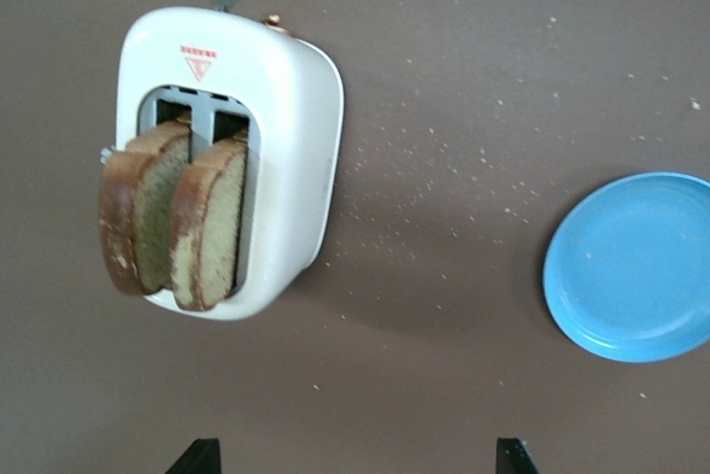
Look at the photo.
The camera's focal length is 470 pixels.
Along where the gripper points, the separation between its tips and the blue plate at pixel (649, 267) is 316 millimeters.
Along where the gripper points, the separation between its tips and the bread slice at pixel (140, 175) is 117 millimeters.
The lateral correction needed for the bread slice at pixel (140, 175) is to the left.
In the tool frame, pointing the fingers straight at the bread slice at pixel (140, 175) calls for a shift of 136 millimeters to the left and 109 millimeters up.
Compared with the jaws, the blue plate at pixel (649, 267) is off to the right.
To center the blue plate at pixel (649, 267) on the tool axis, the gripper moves 275 millimeters to the right and 39 millimeters up.
